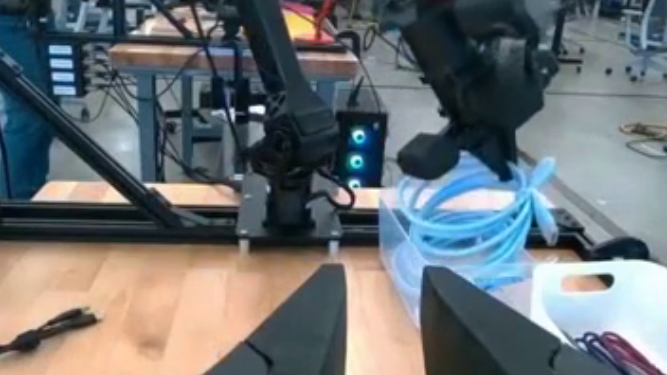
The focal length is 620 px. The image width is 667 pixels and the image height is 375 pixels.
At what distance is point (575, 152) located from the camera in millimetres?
3893

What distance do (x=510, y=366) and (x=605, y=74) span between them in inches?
247.15

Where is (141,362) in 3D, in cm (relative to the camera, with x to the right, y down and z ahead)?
(-16.6, 15.2, 53.1)

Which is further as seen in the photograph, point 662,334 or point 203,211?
point 203,211

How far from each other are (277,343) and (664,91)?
19.703 ft

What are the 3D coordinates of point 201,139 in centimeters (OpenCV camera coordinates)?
(-59.3, -21.7, 277.3)

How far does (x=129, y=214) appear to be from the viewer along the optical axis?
0.759 m

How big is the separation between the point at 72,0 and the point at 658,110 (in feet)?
14.496

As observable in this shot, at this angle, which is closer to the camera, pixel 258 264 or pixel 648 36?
pixel 258 264

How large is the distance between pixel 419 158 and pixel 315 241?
0.687ft

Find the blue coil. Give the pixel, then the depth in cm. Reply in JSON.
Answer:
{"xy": [474, 228], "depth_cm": 61.1}

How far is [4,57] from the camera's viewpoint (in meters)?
0.653

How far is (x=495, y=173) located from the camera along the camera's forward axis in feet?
2.072

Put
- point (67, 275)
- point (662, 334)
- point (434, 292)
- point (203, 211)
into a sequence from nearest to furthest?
1. point (434, 292)
2. point (662, 334)
3. point (67, 275)
4. point (203, 211)

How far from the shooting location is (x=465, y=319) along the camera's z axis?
0.084 m

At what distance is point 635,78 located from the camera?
5.600 metres

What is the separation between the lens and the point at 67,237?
724 millimetres

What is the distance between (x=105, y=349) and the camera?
54.4cm
